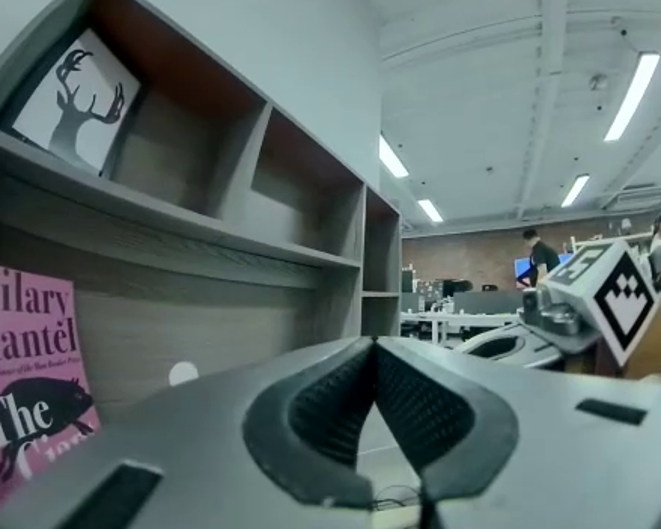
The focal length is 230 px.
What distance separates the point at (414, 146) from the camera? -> 2.55 m
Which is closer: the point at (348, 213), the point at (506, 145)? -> The point at (348, 213)
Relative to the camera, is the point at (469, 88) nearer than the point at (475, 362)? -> Nope
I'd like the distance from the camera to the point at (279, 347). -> 0.49 m
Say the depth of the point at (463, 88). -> 1.52 m
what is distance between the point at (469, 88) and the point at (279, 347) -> 2.53 m
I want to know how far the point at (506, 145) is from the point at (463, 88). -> 1.19 m
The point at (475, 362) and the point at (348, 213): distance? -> 0.50 m
